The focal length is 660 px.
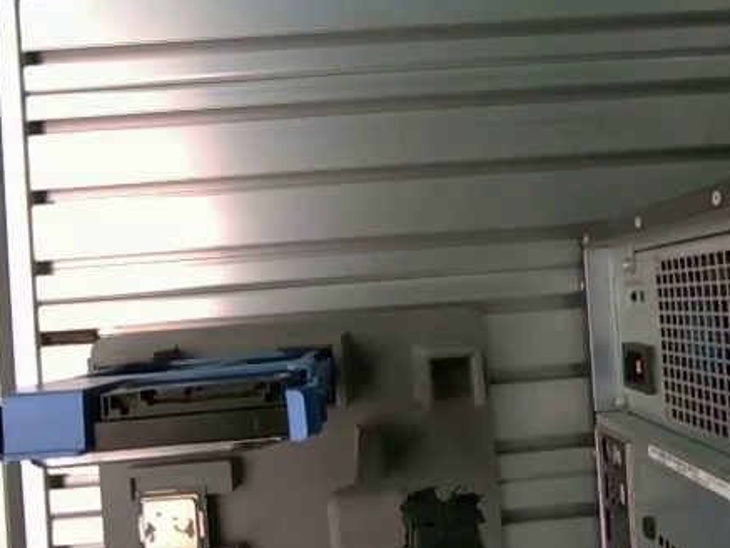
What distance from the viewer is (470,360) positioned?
0.332 m

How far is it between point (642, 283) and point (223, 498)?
249 mm

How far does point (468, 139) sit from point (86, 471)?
11.20 inches

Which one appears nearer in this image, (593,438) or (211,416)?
(211,416)

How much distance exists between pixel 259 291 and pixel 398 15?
0.579 ft

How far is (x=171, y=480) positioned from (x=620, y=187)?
298mm

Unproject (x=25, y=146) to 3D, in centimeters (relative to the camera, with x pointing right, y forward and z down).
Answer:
(-19.2, 38.1, -7.2)

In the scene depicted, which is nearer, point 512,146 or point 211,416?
point 211,416

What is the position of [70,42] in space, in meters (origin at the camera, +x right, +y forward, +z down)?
(-0.167, 0.382, -0.131)

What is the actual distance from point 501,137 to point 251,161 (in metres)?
0.143

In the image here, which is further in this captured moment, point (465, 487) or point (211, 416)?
point (465, 487)

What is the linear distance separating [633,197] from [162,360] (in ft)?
0.913

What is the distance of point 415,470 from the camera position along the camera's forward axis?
0.363 meters

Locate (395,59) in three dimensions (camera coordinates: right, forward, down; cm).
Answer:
(1.7, 37.9, -12.3)

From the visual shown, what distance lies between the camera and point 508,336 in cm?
37.2

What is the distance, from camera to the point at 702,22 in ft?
1.250

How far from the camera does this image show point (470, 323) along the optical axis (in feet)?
1.208

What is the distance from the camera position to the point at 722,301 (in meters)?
0.249

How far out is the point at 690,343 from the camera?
279 millimetres

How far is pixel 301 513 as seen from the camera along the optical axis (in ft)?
1.186

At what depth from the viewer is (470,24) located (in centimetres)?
38.0
